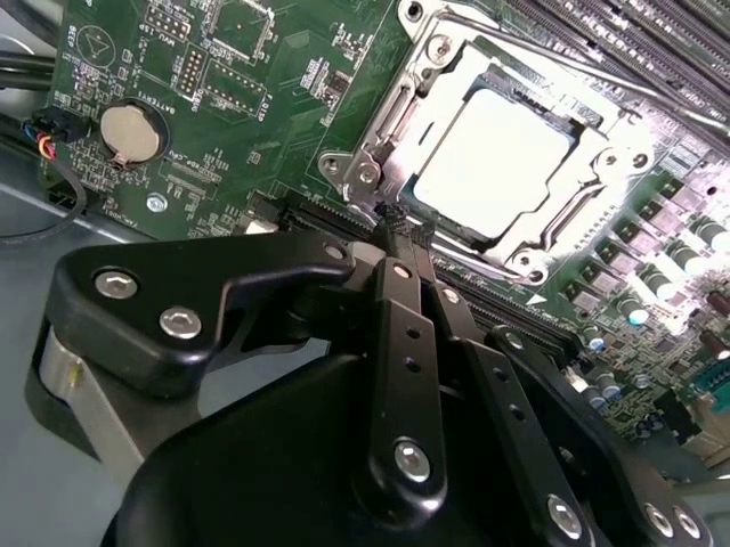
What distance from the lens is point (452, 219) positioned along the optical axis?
0.540 feet

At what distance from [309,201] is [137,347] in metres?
0.11

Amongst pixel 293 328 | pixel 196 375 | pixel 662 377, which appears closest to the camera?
pixel 196 375

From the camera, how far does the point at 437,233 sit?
0.559 feet

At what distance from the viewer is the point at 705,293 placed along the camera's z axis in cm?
18.7

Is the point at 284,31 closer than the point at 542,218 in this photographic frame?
Yes

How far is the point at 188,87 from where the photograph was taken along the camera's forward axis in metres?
0.15

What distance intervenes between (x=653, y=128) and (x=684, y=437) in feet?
0.46

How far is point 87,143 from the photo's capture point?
16.3 cm

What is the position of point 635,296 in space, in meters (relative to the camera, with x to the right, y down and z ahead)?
(0.114, 0.011, 0.188)

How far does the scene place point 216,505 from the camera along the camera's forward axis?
0.175 ft

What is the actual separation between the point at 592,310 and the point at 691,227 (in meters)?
0.05

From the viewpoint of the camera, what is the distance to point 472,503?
69mm

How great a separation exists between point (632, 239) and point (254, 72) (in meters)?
0.15

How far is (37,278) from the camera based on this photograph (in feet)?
0.47

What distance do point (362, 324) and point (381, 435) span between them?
4.2cm

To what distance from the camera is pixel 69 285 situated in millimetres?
68

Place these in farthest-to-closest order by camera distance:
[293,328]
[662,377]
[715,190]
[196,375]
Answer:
1. [662,377]
2. [715,190]
3. [293,328]
4. [196,375]

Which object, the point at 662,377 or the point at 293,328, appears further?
the point at 662,377

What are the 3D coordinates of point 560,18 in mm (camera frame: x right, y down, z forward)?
(59, -76, 135)

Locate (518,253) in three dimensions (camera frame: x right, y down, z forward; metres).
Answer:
(0.059, -0.007, 0.173)

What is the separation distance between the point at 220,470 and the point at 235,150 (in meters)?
0.13

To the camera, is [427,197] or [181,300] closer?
[181,300]
